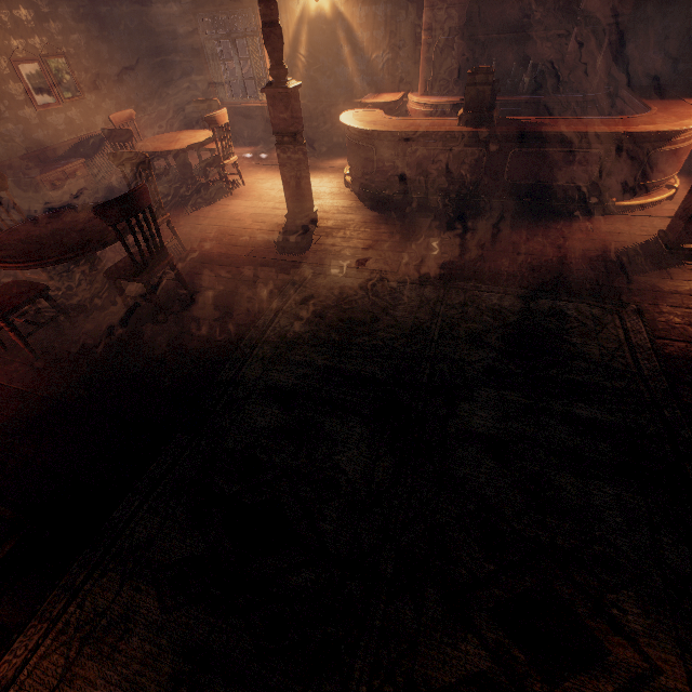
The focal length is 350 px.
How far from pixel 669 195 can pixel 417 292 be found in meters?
4.02

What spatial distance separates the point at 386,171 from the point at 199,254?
301 cm

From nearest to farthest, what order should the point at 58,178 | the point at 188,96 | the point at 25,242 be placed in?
1. the point at 25,242
2. the point at 58,178
3. the point at 188,96

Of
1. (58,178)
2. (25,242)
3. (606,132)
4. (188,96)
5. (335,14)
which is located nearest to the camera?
(25,242)

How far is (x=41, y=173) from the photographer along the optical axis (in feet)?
18.0

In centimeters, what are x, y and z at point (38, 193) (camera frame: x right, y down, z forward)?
(-504, -251, 567)

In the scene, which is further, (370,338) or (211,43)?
(211,43)

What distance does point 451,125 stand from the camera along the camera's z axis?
15.5ft

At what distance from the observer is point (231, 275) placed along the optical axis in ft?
13.7

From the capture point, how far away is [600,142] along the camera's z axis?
4.24 metres

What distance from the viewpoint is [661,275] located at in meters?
3.60

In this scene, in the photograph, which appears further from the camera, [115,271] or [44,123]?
[44,123]

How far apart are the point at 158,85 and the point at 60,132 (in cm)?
281

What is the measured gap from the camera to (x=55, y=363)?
326cm

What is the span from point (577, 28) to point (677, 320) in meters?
5.17

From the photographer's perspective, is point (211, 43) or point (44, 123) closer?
point (44, 123)

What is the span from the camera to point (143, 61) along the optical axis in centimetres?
743

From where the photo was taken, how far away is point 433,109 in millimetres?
6207

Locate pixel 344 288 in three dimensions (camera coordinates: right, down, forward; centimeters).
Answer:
(-2, -63, 377)

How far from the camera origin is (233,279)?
4117mm

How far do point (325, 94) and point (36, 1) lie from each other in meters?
4.89

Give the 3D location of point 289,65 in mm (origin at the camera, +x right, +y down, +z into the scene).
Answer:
(-1172, -5794, 7145)

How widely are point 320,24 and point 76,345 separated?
7.16 m
